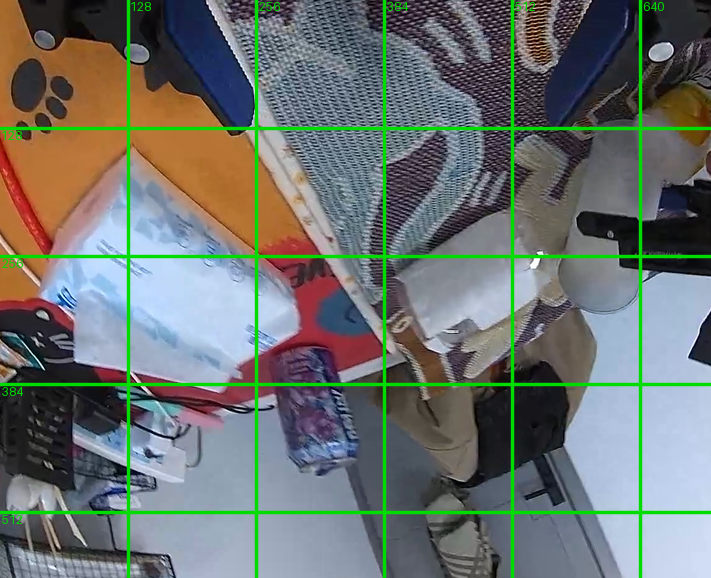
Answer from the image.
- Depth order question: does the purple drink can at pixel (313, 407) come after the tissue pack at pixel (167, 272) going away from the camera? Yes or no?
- Yes.
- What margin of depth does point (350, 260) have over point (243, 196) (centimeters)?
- Roughly 5.2cm.
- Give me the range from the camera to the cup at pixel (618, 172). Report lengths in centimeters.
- Roughly 20.0cm.
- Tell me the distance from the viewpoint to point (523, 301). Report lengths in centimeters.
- Roughly 24.0cm.
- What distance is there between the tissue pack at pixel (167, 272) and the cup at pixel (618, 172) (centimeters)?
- Roughly 27.5cm.
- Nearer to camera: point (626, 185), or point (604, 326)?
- Point (626, 185).
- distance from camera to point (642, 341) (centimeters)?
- Roughly 132.3cm.
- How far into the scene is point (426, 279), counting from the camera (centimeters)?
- Roughly 25.2cm.
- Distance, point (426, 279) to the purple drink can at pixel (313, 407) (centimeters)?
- Roughly 15.1cm.
